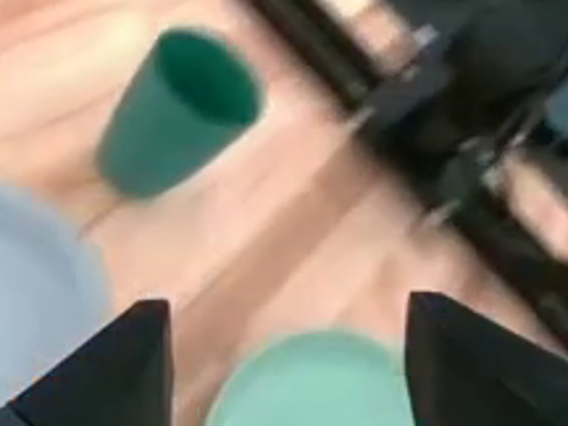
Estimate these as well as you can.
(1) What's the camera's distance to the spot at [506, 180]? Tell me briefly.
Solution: The spot at [506, 180] appears at a camera distance of 82.6 cm.
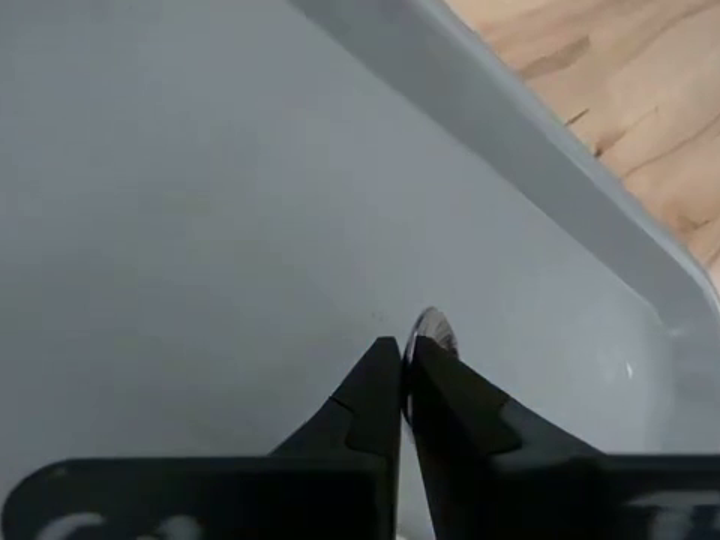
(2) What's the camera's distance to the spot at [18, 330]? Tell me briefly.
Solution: The spot at [18, 330] appears at a camera distance of 10.7 cm.
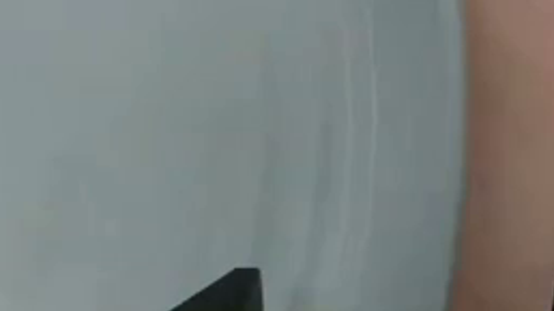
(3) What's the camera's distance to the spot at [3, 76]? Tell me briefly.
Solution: The spot at [3, 76] appears at a camera distance of 16.2 cm.
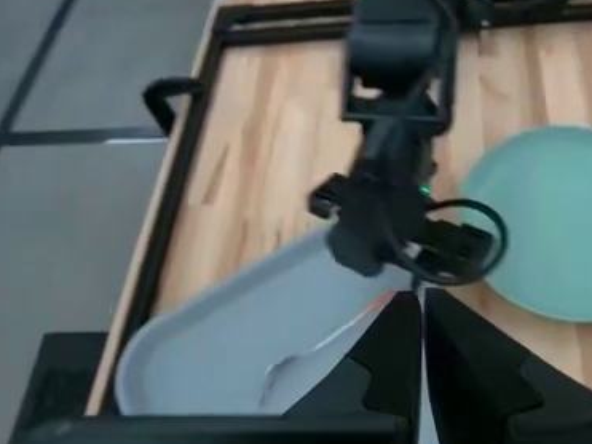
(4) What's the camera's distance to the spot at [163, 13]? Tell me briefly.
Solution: The spot at [163, 13] appears at a camera distance of 247.5 cm.
